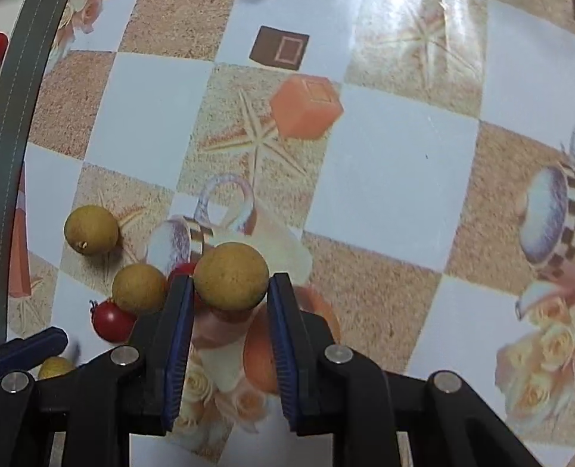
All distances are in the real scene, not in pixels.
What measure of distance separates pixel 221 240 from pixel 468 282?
11.0 cm

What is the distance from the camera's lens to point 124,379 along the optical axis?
6.8 centimetres

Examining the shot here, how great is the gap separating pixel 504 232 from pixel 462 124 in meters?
0.05

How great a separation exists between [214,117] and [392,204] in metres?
0.09

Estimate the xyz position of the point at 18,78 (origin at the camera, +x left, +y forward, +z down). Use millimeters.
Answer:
(163, 165, -93)

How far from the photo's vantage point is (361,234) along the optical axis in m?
0.15

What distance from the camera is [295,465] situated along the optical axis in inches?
6.20

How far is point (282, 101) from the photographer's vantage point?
0.15 meters

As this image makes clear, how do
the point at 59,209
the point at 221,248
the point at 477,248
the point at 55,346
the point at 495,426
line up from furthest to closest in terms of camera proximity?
the point at 59,209, the point at 55,346, the point at 477,248, the point at 221,248, the point at 495,426

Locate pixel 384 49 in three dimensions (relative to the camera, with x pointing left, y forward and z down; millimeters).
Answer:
(-46, 144, -80)

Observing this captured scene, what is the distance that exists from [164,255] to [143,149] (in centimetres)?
5.4

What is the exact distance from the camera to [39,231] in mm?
187

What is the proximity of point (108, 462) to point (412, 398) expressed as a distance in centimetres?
6.2

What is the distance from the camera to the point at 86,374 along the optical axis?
0.213ft

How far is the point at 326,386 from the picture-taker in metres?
0.07

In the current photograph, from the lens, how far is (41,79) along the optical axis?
0.18 m

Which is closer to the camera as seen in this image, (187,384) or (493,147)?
(493,147)

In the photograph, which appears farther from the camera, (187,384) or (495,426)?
(187,384)

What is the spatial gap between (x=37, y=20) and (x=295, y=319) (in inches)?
9.12

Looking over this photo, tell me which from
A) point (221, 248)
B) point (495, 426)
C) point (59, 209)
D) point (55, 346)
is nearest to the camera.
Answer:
point (495, 426)

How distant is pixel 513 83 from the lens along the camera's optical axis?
13.3cm

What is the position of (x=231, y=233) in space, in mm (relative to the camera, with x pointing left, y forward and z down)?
(25, 161, 0)

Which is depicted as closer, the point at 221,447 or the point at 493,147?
the point at 493,147
